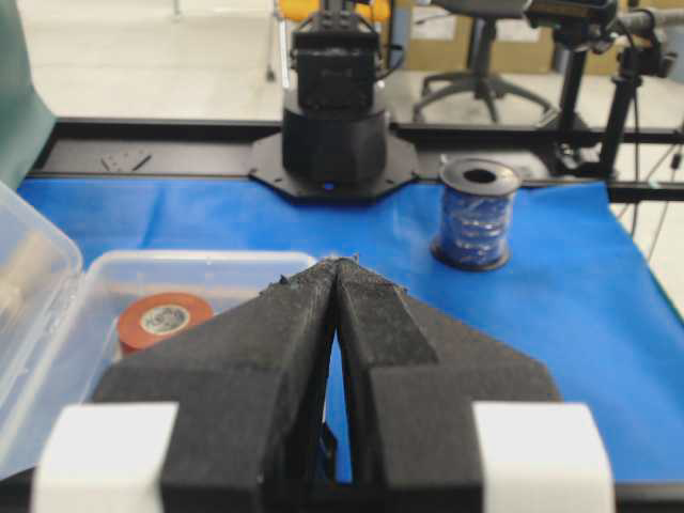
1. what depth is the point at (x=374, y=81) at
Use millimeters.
714 millimeters.
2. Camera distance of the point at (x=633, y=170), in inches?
Somewhere near 35.0 inches.
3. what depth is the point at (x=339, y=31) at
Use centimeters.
68.8 centimeters, roughly.
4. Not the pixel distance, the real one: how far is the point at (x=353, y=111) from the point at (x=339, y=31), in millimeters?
Roughly 84 millimeters.
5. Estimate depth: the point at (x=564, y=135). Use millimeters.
Roughly 908 millimeters from the viewpoint.
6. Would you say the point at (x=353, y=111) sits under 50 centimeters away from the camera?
no
